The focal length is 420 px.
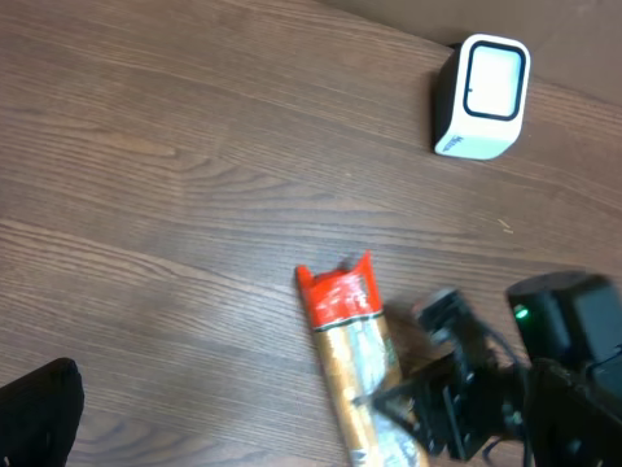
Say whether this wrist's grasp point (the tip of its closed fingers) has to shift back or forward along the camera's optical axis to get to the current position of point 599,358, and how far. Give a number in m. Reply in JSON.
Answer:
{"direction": "forward", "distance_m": 0.174}

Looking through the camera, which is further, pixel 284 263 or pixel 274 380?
pixel 284 263

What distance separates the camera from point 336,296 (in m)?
0.421

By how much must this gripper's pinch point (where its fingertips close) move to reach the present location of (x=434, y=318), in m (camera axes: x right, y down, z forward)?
(0.111, 0.040, 0.273)

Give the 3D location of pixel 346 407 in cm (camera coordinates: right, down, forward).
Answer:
(3.4, 17.0, 41.0)

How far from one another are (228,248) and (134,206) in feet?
0.356

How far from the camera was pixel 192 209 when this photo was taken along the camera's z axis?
45.2cm

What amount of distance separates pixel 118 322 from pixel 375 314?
0.257 meters

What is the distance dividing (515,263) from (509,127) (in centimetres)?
16.5

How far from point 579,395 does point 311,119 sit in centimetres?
46.5

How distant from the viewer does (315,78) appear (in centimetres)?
52.2

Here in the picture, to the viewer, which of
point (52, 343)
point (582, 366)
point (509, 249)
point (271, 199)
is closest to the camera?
point (582, 366)

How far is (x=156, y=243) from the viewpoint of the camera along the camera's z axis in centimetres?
43.5

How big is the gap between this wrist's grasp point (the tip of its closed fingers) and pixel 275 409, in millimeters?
362

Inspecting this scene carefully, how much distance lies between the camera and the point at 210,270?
0.441 metres

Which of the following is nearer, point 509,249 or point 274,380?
point 274,380

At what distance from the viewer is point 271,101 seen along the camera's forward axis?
0.502 metres

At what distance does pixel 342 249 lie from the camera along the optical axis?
1.575 ft

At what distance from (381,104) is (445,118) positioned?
8.1 centimetres

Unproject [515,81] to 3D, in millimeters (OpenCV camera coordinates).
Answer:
(235, -175, 489)

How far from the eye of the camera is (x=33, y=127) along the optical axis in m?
0.433

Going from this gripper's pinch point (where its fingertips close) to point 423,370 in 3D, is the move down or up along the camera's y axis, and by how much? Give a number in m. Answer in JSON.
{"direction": "down", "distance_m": 0.090}

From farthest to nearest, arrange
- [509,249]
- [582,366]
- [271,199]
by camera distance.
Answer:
[509,249] → [271,199] → [582,366]

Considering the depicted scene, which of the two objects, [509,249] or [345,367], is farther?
[509,249]

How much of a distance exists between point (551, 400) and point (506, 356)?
0.463 meters

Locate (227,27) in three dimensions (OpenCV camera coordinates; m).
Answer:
(-0.103, -0.252, 0.511)

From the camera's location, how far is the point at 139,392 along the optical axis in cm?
40.1
